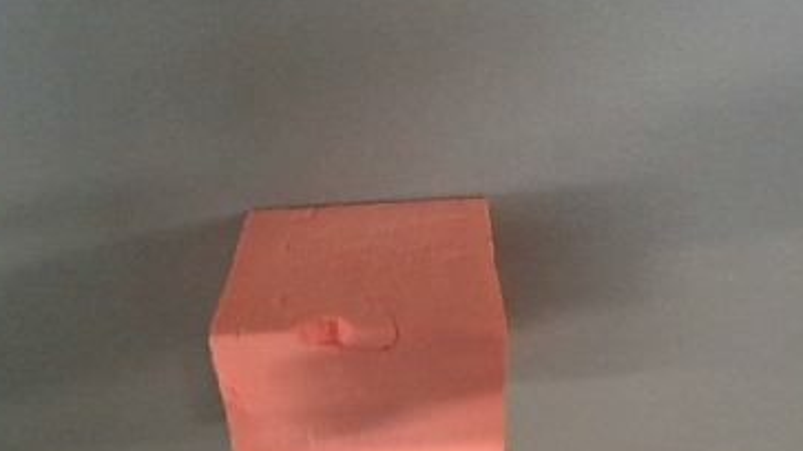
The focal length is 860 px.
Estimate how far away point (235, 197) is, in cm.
22.8
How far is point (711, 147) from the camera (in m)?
0.223
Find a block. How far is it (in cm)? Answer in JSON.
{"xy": [359, 352], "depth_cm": 18.3}
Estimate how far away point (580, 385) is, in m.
0.257
